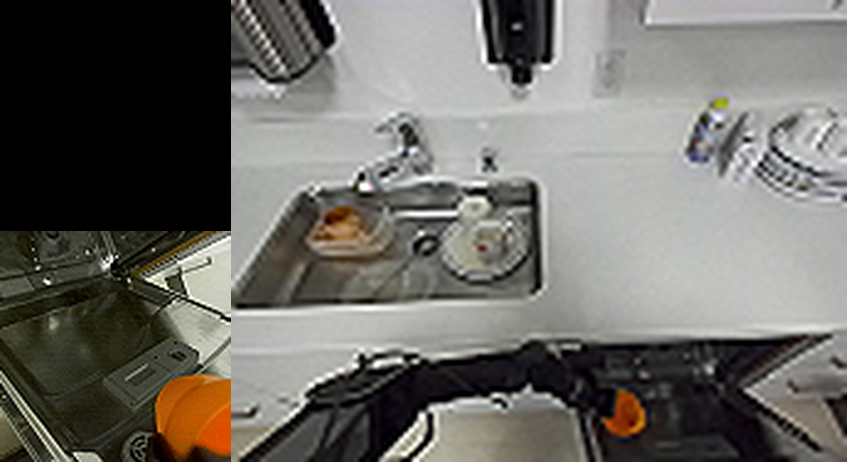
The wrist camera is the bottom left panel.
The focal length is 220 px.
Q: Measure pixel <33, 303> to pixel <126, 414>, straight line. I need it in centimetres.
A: Estimated: 44.3 cm.
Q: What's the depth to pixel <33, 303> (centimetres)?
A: I'd estimate 62.9 cm.
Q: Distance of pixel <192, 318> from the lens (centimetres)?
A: Maybe 58.1 cm.
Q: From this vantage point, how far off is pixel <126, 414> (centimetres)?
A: Close to 33.2 cm.
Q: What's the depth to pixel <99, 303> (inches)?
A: It's about 26.5 in away.
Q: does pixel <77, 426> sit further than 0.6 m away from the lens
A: No.
